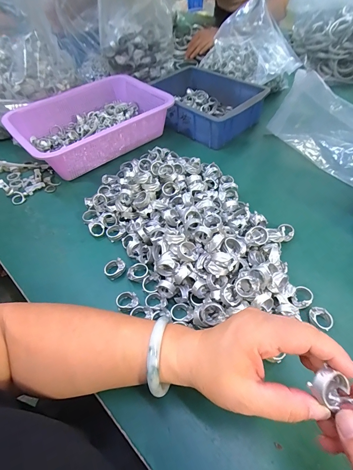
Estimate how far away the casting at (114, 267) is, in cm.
36.6
